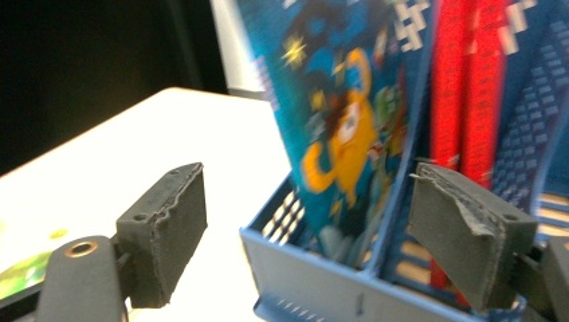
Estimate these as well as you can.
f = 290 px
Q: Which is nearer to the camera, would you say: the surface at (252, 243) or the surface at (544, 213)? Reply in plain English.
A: Should be the surface at (252, 243).
